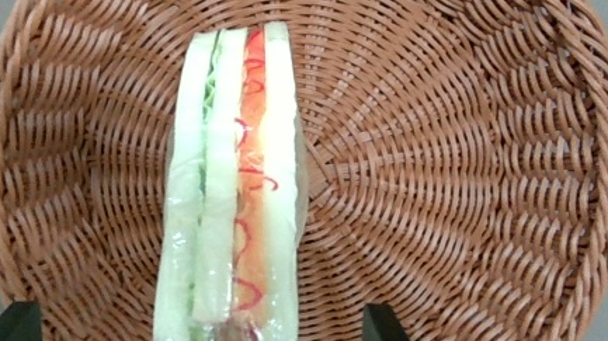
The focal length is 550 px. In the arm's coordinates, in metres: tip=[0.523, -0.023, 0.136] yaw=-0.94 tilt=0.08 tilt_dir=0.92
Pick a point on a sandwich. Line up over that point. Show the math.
Sandwich: at (226, 215)
Where the gripper would land: (210, 294)
Gap right in the picture ≈ 0.005 m
Gap up in the picture ≈ 0.021 m
Picture right, in the arm's axes = (cos(yaw), sin(yaw)) = (cos(-0.94), sin(-0.94)) = (0.590, -0.808)
Picture up, in the arm's axes = (-sin(yaw), cos(yaw)) = (0.808, 0.590)
Move = gap right · picture right + gap up · picture up = 0.005 · (0.590, -0.808) + 0.021 · (0.808, 0.590) = (0.020, 0.008) m
Goal = tip + move = (0.523, -0.023) + (0.020, 0.008) = (0.543, -0.015) m
Length of the move = √(0.020² + 0.008²) = 0.022 m
Lined up before the move (within 0.02 m)? 0.022 ≥ 0.02, so no
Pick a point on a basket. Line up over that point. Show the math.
Basket: at (468, 145)
Where the gripper would land: (210, 294)
Gap right in the picture ≈ 0.123 m
Gap up in the picture ≈ 0.036 m
Picture right, in the arm's axes = (cos(yaw), sin(yaw)) = (cos(-0.94), sin(-0.94)) = (0.590, -0.808)
Picture up, in the arm's axes = (-sin(yaw), cos(yaw)) = (0.808, 0.590)
Move = gap right · picture right + gap up · picture up = 0.123 · (0.590, -0.808) + 0.036 · (0.808, 0.590) = (0.102, -0.078) m
Goal = tip + move = (0.523, -0.023) + (0.102, -0.078) = (0.625, -0.101) m
Length of the move = √(0.102² + (-0.078)²) = 0.128 m
Lined up before the move (within 0.02 m)? 0.128 ≥ 0.02, so no
